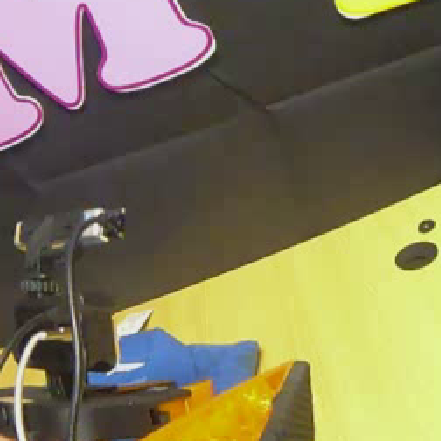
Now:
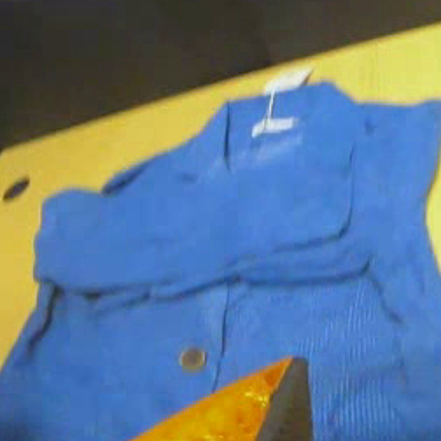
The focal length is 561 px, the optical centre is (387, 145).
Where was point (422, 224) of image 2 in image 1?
out of view
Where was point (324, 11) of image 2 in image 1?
[146, 261]
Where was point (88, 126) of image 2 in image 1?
out of view
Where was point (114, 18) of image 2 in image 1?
out of view
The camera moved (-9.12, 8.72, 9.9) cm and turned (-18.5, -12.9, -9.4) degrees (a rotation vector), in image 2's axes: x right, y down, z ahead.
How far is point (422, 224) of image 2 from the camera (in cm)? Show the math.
Match in image 1: out of view, so can't triangulate
Depth by eye ≈ 40.1 cm
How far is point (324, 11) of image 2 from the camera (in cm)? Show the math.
Match in image 1: (146, 261)
Lens distortion: too large to triangulate
Depth by eye ≈ 69.4 cm
